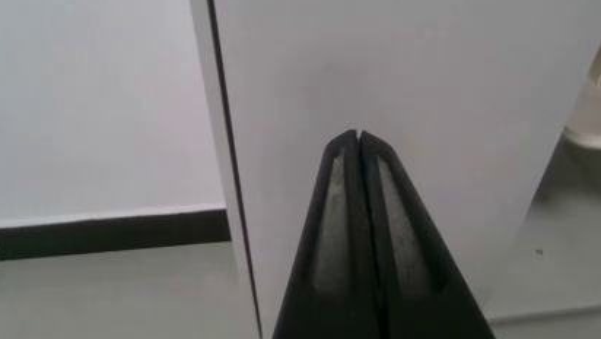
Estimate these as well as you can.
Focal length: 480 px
### Say the depth of the surface at column 568, row 284. Give it in m.
0.553 m

### Need depth of the floor at column 44, row 323 from the camera. Give it in m.
0.685 m

### What's the distance from my viewpoint to the surface at column 503, row 107, in m?
0.312 m

### What is the range offset of the surface at column 107, row 21 behind the surface at column 288, row 51, in m?
0.272 m

